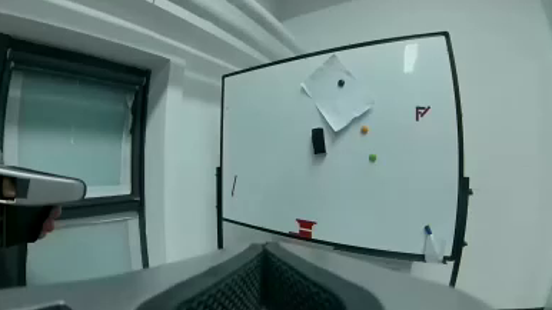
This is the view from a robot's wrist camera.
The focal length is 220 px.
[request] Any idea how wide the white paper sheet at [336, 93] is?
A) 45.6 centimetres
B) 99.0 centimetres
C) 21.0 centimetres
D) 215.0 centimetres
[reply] C
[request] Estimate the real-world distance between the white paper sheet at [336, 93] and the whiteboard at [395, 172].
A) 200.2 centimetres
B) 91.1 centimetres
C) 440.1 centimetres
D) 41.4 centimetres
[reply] D
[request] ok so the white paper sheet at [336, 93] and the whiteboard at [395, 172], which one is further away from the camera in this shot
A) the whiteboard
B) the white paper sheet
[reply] B
